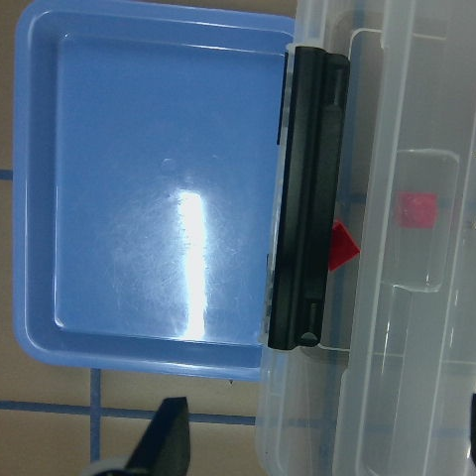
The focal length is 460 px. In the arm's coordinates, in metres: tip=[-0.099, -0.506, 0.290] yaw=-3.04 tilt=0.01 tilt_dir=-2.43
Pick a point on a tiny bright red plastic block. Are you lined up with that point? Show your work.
Tiny bright red plastic block: at (344, 248)
Going straight down, the gripper lands at: (310, 314)
Gap right in the image: about 0.035 m
Gap up in the image: about 0.025 m
Image right, in the arm's axes = (cos(yaw), sin(yaw)) = (cos(-3.04), sin(-3.04)) = (-0.995, -0.101)
Image up, in the arm's axes = (-sin(yaw), cos(yaw)) = (0.101, -0.995)
Move = gap right * image right + gap up * image up = 0.035 * (-0.995, -0.101) + 0.025 * (0.101, -0.995) = (-0.032, -0.028) m
Goal = tip + move = (-0.099, -0.506) + (-0.032, -0.028) = (-0.131, -0.534) m
Distance to move = sqrt((-0.032)^2 + (-0.028)^2) = 0.043 m
Lined up (within 0.02 m)? 0.043 >= 0.02, so no
